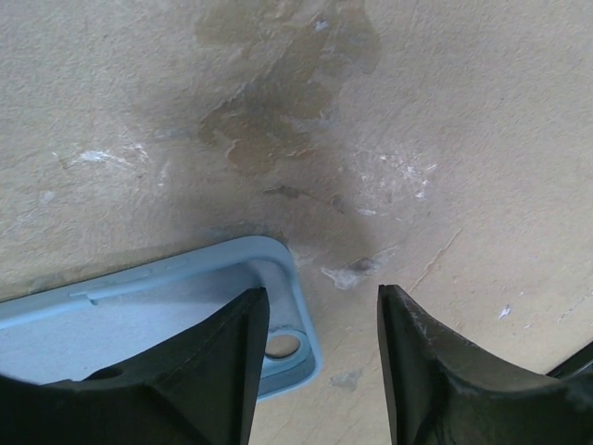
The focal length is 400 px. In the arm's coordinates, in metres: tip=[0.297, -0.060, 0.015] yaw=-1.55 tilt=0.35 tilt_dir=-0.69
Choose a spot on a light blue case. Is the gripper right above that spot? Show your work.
Light blue case: pixel (45, 337)
Going straight down, the gripper lands at: (320, 279)
Offset right in the picture ~ -0.097 m
Offset up in the picture ~ -0.006 m
Picture right, in the arm's axes = (cos(yaw), sin(yaw)) = (cos(-1.55), sin(-1.55)) = (0.021, -1.000)
Picture up, in the arm's axes = (-sin(yaw), cos(yaw)) = (1.000, 0.021)
Move = offset right * picture right + offset up * picture up = -0.097 * (0.021, -1.000) + (-0.006) * (1.000, 0.021) = (-0.008, 0.097) m
Target = tip + move = (0.297, -0.060) + (-0.008, 0.097) = (0.289, 0.037) m
Distance to move = sqrt((-0.008)**2 + 0.097**2) = 0.097 m
Lined up (within 0.02 m)? 0.097 >= 0.02, so no
